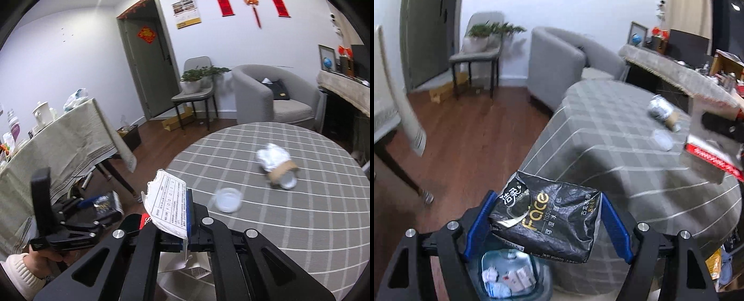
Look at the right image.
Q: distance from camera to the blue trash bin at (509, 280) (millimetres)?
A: approximately 398 mm
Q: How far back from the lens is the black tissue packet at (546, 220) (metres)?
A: approximately 0.096 m
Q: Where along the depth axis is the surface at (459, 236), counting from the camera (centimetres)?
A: approximately 6.1 cm
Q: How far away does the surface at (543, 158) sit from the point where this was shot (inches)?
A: approximately 10.0 in
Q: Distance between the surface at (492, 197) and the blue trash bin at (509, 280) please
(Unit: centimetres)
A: approximately 51.6 cm
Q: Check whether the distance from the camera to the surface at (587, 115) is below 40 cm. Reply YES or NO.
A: YES
